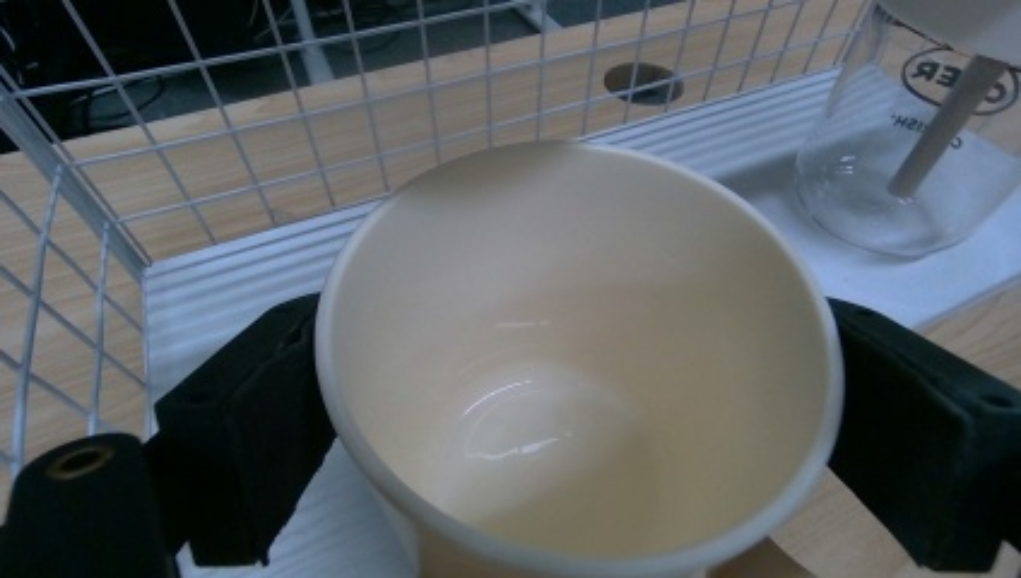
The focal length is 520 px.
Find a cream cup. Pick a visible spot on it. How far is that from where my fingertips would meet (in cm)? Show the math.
Where the fingertips would meet: at (555, 324), depth ≈ 11.4 cm
Cream cup: at (576, 362), depth ≈ 13.7 cm
Ahead = object depth − fingertip depth = 13.7 − 11.4 = 2.3 cm
Right of the fingertips ≈ 0.8 cm
Down from the fingertips ≈ 1.2 cm
Straight-line distance = √(ahead² + right² + down²) = √(2.3² + 0.8² + 1.2²) = 2.7 cm
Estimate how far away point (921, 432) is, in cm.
6.8
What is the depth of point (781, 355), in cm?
8.8
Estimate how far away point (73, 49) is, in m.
1.09
